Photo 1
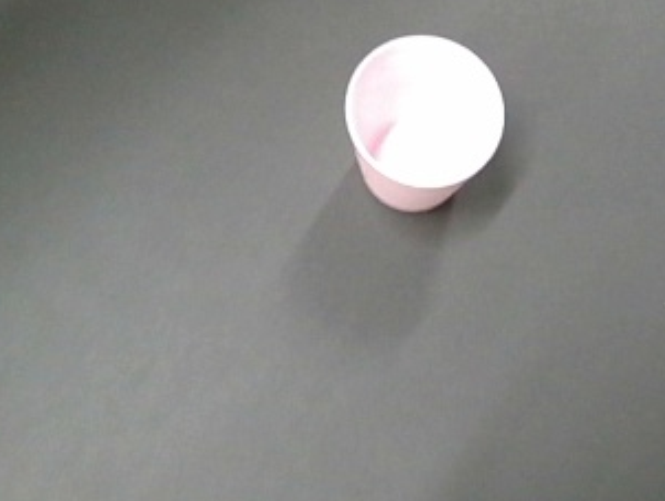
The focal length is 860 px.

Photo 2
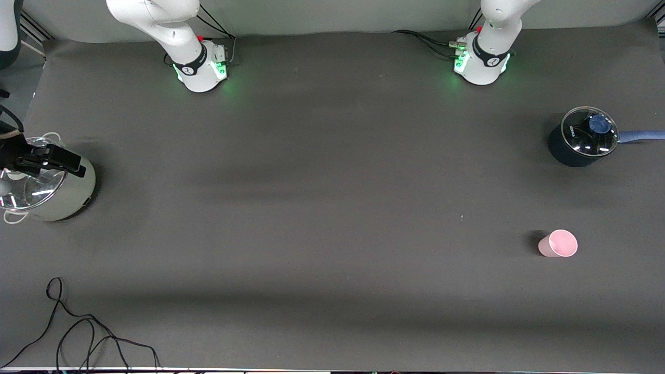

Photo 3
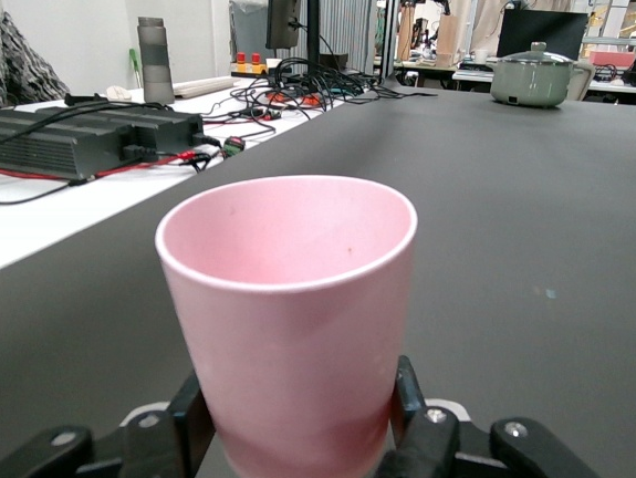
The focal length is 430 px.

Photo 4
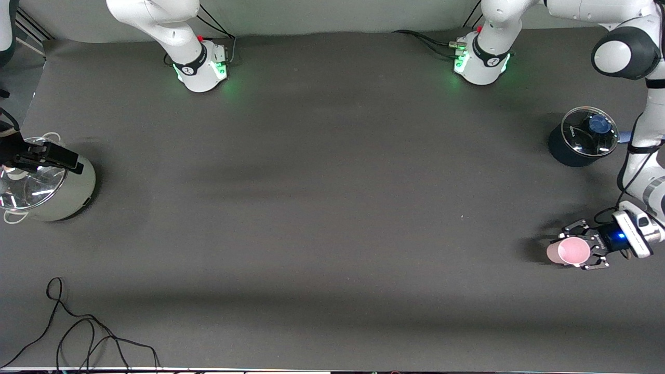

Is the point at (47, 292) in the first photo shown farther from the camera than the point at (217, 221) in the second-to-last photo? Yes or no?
Yes
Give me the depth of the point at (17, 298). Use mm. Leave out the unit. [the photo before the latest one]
324
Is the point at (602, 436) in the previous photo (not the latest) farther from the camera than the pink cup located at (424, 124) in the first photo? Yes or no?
No
